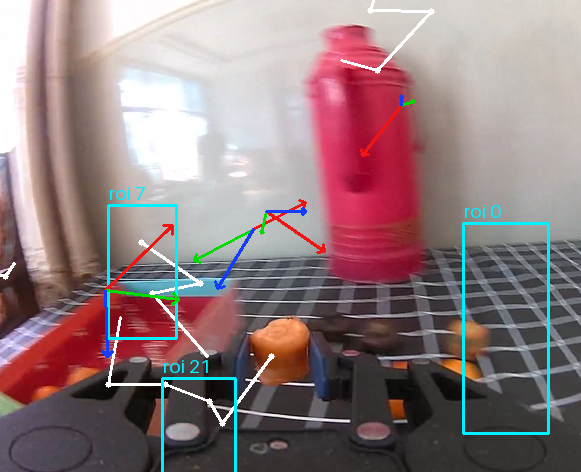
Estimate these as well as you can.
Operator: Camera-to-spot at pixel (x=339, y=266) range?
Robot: 45.0 cm.
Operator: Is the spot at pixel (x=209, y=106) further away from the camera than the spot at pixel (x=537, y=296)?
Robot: Yes.
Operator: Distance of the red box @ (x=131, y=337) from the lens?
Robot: 34.1 cm.
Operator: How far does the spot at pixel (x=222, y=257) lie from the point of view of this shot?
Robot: 63.7 cm.
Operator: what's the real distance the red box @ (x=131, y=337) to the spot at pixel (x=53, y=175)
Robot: 50.2 cm.
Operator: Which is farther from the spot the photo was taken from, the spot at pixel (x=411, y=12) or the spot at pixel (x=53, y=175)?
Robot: The spot at pixel (x=53, y=175).
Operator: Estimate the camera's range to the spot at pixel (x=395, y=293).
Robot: 38.0 cm.
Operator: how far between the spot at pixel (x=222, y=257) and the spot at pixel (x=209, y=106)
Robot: 30.2 cm.
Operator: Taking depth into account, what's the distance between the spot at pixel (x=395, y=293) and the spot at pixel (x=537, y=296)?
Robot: 18.8 cm.
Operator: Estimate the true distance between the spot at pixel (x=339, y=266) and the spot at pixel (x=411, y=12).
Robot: 46.4 cm.
